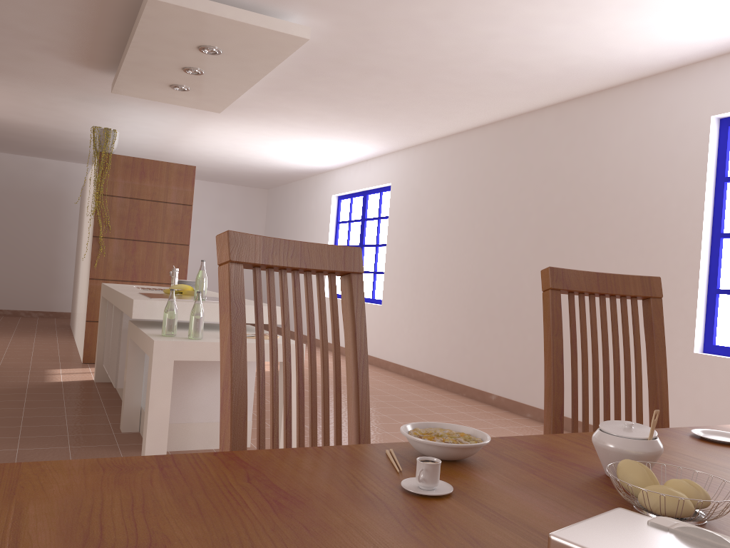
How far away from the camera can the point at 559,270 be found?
154 cm

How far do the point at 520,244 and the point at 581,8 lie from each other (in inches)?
89.7

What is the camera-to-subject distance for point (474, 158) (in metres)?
5.95

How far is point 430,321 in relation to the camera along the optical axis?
642 centimetres

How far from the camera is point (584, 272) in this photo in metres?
1.57

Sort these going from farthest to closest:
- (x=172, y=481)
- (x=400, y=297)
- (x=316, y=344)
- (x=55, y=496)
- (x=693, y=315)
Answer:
(x=316, y=344) > (x=400, y=297) > (x=693, y=315) > (x=172, y=481) > (x=55, y=496)

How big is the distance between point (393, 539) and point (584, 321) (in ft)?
3.48

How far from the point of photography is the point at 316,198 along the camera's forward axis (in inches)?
372

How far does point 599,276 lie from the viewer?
1.58 meters

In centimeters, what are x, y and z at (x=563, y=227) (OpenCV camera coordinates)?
(152, -36, 485)

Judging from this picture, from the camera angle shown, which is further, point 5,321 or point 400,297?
point 5,321

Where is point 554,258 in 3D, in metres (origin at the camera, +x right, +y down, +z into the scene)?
(1.47, -0.12, 4.92)

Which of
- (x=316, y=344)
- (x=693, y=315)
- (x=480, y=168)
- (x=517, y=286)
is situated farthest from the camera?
(x=316, y=344)

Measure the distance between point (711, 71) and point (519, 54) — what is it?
115 cm

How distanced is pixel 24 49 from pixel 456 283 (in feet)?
13.3

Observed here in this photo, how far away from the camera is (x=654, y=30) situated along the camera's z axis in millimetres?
3511

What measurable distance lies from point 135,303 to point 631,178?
3.28 metres

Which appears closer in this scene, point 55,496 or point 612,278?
point 55,496

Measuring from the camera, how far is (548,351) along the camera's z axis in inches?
59.1

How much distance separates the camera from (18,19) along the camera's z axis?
4.10 meters

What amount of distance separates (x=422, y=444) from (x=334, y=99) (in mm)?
4794

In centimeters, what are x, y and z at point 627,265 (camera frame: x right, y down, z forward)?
(178, -6, 429)

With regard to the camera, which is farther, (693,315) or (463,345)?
(463,345)
